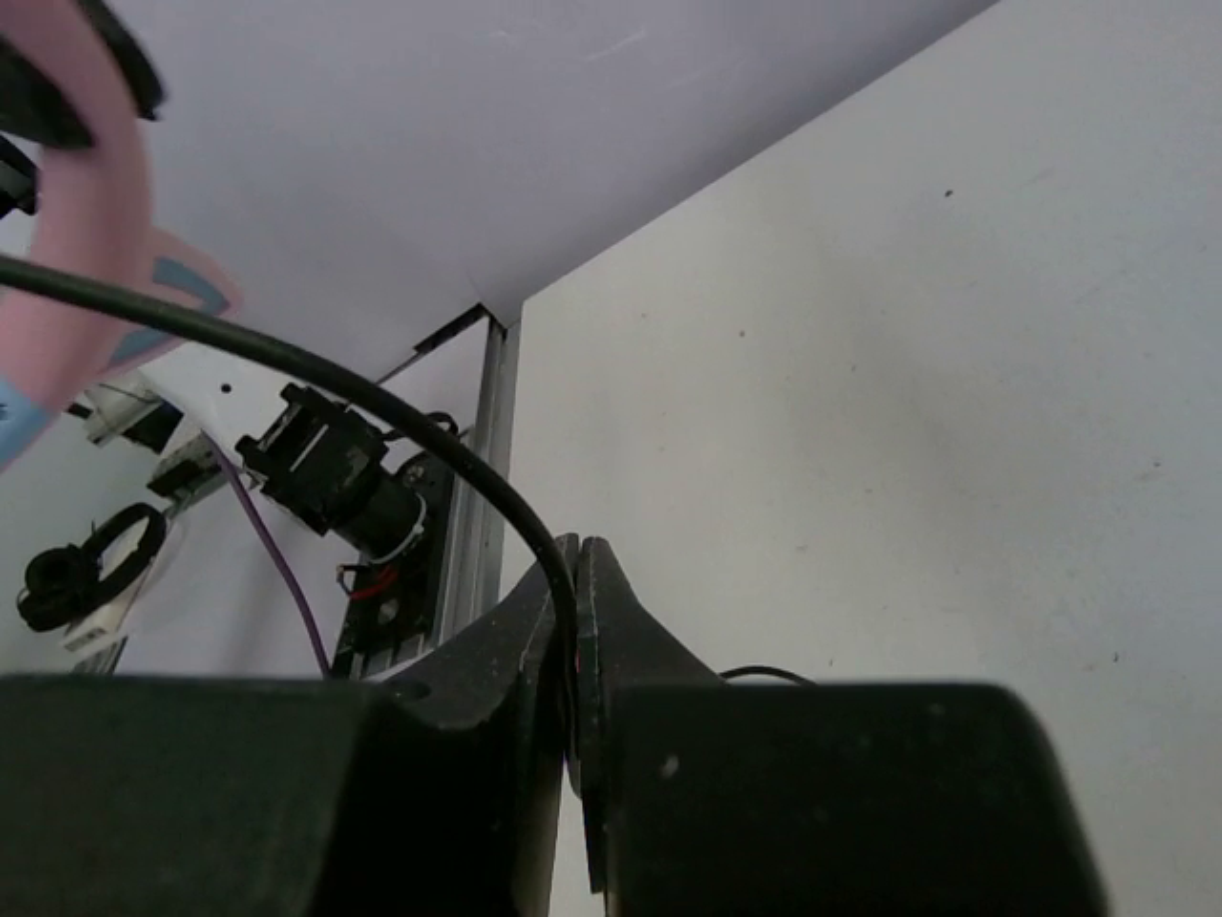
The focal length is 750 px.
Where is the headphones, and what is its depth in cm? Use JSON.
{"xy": [65, 587], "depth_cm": 88.5}
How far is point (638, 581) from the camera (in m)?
0.437
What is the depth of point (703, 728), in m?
0.033
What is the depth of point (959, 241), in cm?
46.3
